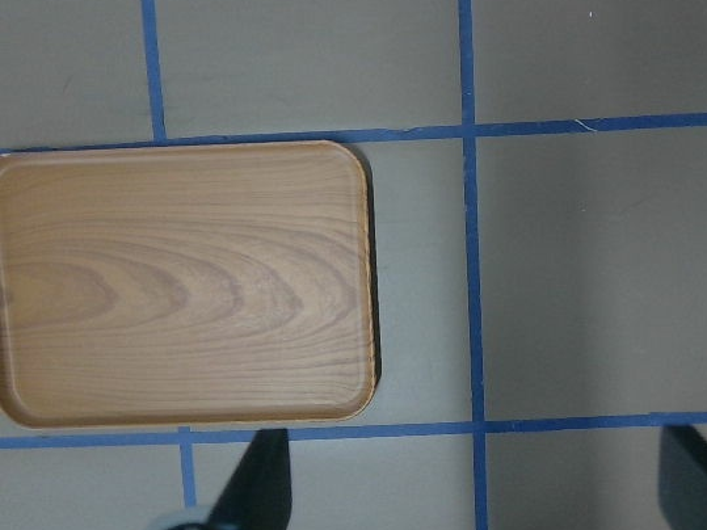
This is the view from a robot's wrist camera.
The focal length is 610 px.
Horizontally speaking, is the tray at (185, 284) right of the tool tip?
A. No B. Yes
A
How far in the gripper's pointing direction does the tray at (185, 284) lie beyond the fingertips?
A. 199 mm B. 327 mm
B
